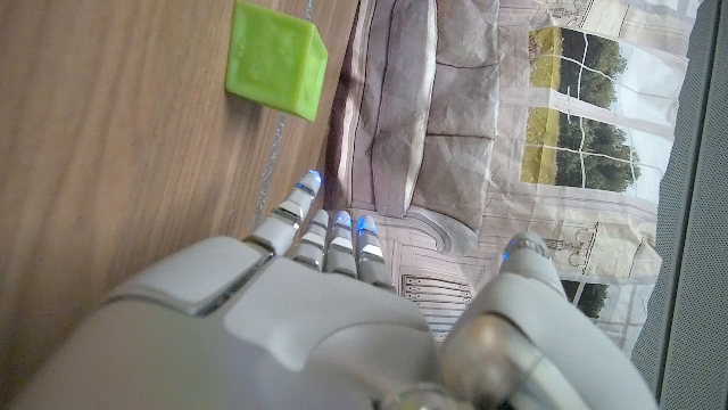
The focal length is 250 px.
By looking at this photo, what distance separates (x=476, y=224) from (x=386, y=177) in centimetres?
22.6

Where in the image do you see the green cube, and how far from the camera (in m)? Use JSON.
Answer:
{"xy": [274, 59], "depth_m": 0.171}

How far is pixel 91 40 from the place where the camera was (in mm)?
93

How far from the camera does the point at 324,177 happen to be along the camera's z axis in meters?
0.540

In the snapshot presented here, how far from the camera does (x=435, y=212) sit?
594 mm

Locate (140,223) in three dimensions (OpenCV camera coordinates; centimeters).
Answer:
(-12.0, 0.5, 13.3)

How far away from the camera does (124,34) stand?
0.103m

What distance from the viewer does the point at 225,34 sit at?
0.164 meters

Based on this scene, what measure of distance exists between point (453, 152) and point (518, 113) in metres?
0.151

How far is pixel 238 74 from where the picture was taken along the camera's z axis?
0.174m

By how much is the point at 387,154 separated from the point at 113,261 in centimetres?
51.4

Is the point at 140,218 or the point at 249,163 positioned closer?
the point at 140,218

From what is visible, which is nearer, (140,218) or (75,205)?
(75,205)

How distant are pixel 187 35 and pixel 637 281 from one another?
2.749 ft

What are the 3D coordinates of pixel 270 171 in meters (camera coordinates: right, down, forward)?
(-0.113, -0.045, 0.293)

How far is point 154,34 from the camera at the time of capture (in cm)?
11.6

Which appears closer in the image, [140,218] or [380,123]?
[140,218]

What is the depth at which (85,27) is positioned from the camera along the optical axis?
0.091 meters
